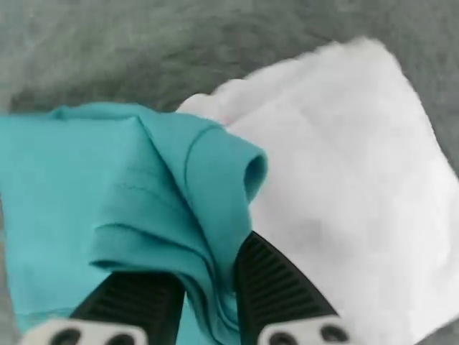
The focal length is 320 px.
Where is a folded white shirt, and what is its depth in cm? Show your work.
Position in the image: (337, 165)
Edges: (274, 64), (440, 326)
Size in the image = √((440 − 274)² + (326 − 64)²) = 310 px
True size ≈ 17.6 cm
Distance from the camera = focal length × true size ÷ size in the image = 320 × 17.6 ÷ 310 = 18.2 cm
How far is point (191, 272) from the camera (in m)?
0.102
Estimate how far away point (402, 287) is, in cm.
18.1
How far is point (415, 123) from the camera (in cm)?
17.2
